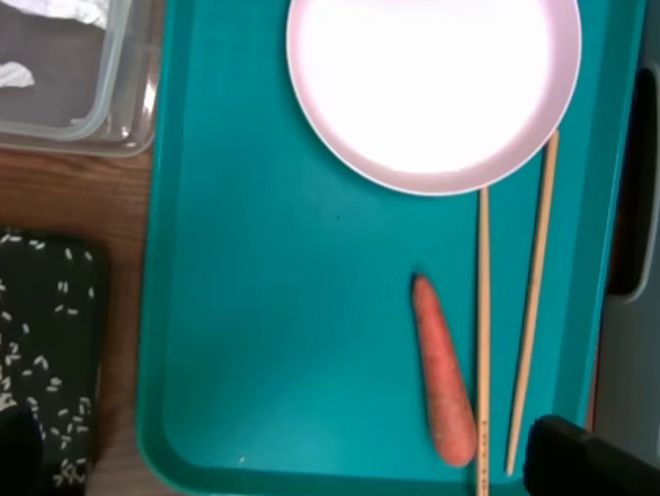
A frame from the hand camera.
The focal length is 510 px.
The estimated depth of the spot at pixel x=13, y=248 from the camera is 0.307m.
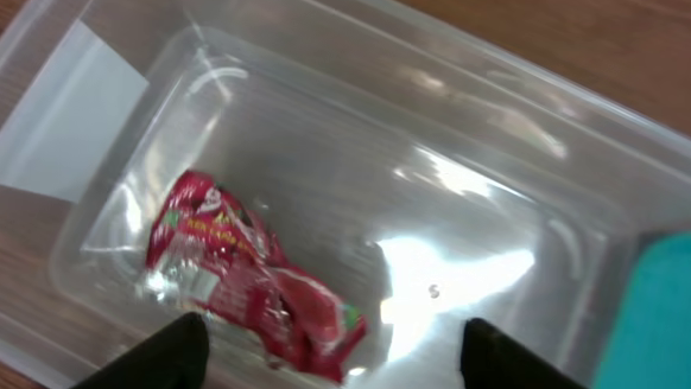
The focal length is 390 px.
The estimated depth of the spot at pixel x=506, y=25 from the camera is 0.272m.
